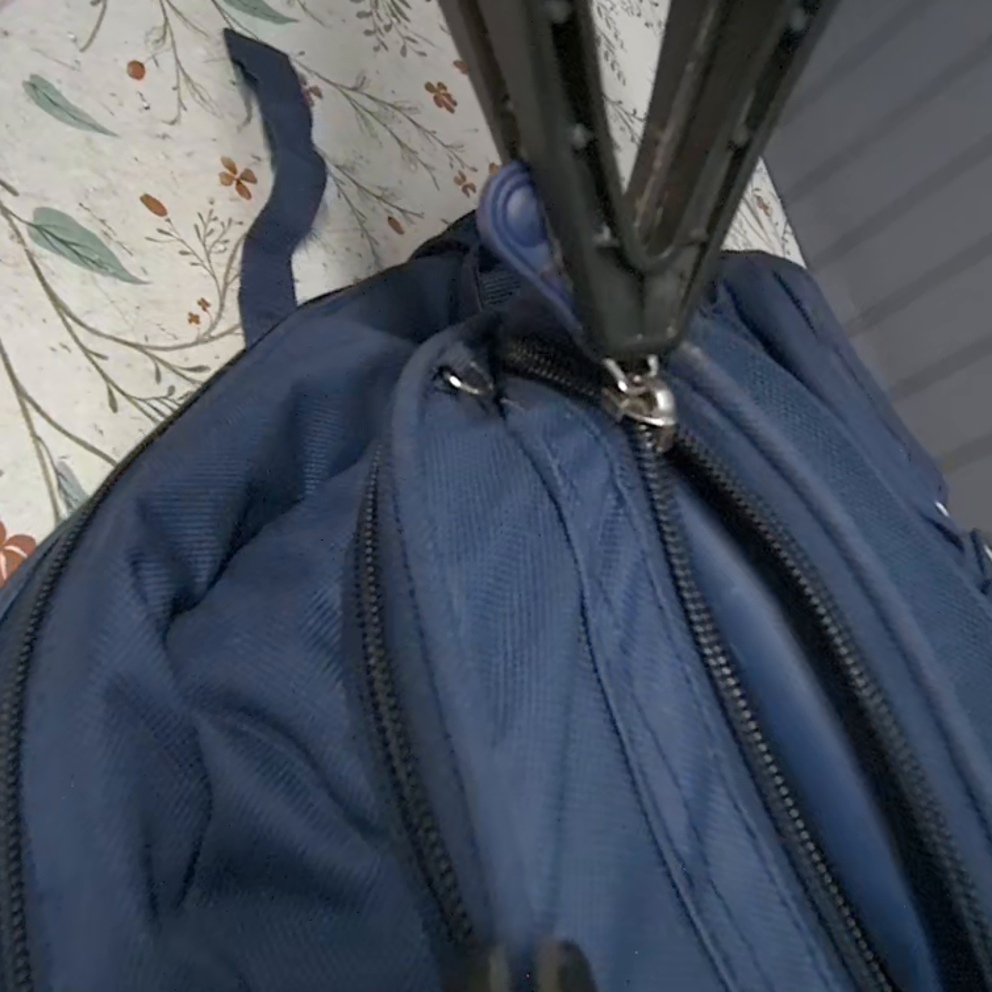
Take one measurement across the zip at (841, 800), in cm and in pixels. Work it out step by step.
True size ≈ 2.0 cm
Edges: (780, 834), (915, 760)
Size in the image = √((915 - 780)² + (834 - 760)²) = 154 px
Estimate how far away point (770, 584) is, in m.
0.132
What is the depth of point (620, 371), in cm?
13.9
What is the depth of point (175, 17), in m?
0.303
